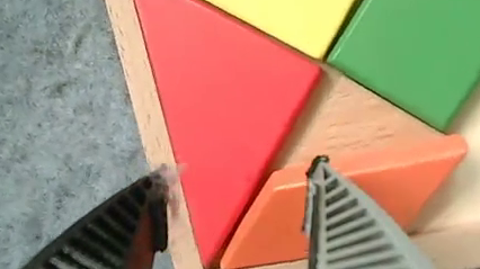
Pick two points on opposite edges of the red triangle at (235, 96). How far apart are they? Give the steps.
True size ~ 4.8 cm
Edge pixels: (164, 115), (321, 74)
Size in the image = sqrt((321 - 164)**2 + (115 - 74)**2) = 162 px
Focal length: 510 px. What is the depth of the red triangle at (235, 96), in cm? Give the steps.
Distance from the camera = focal length * true size / size in the image = 510 * 4.8 / 162 = 15.1 cm
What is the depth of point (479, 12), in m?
0.13
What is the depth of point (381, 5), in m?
0.14
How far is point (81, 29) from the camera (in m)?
0.17
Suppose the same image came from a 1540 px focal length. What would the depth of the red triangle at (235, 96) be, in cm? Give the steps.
Distance from the camera = focal length * true size / size in the image = 1540 * 4.8 / 162 = 45.6 cm
